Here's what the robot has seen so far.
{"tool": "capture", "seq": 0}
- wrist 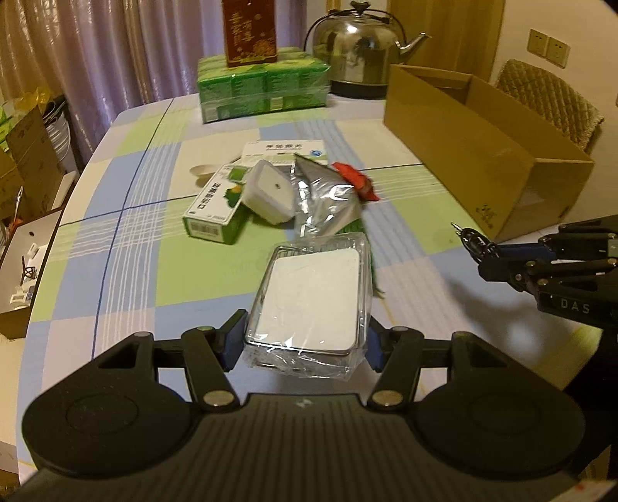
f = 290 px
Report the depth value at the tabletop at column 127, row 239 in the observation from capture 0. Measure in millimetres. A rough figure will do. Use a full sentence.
From the lens, the tabletop at column 127, row 239 in the observation from capture 0 is about 313 millimeters away.

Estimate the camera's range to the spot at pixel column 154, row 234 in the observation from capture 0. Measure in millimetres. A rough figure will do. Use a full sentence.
The range from the camera to the spot at pixel column 154, row 234 in the observation from capture 0 is 315 millimeters.

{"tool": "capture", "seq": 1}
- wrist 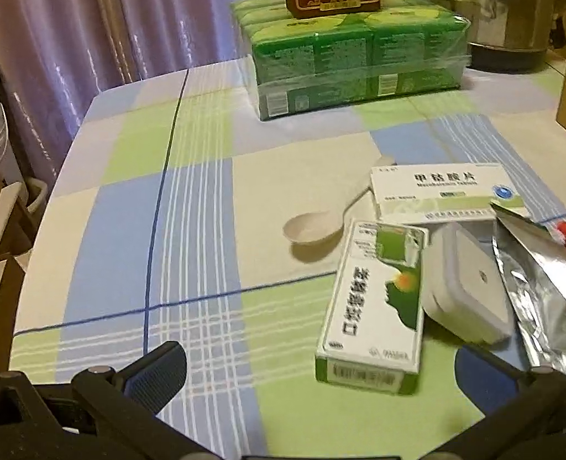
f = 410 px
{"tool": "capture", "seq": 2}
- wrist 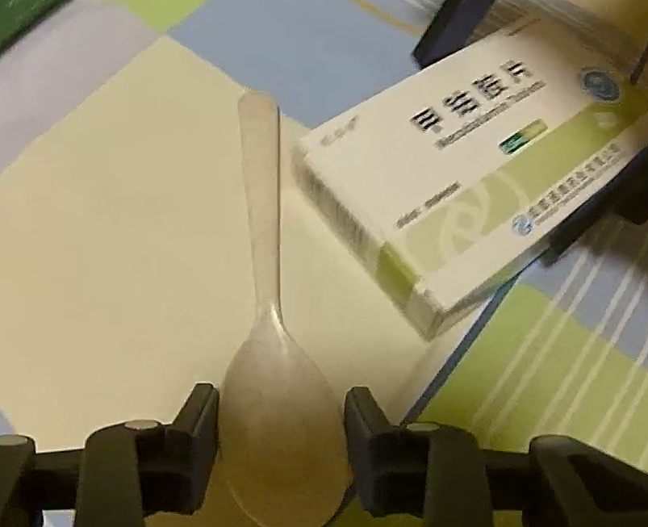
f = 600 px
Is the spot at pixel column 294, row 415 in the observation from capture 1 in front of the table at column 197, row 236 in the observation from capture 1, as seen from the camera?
yes

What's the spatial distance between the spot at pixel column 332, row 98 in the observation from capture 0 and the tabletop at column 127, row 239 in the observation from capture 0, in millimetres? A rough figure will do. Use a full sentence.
Going straight from the spot at pixel column 332, row 98 in the observation from capture 0 to the tabletop at column 127, row 239 in the observation from capture 0 covers 505 millimeters.

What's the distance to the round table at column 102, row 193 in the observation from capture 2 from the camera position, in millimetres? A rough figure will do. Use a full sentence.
The round table at column 102, row 193 in the observation from capture 2 is at a depth of 196 millimeters.

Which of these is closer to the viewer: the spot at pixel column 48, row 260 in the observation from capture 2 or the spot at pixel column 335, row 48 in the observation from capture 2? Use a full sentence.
The spot at pixel column 48, row 260 in the observation from capture 2 and the spot at pixel column 335, row 48 in the observation from capture 2 differ in depth, and the closer of them is the spot at pixel column 48, row 260 in the observation from capture 2.

